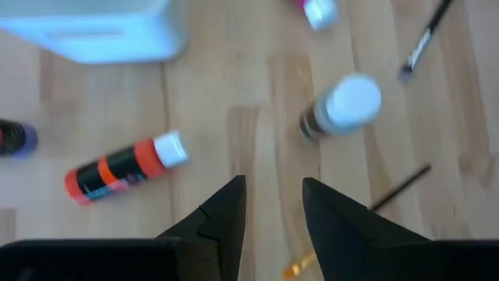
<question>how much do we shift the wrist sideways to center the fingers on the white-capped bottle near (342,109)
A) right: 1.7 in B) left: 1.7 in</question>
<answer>A)</answer>
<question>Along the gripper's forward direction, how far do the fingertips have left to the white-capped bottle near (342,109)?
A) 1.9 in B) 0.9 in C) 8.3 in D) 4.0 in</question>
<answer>A)</answer>
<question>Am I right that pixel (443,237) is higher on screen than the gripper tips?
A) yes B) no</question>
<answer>B)</answer>
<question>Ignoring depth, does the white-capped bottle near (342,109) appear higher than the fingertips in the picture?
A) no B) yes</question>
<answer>B)</answer>
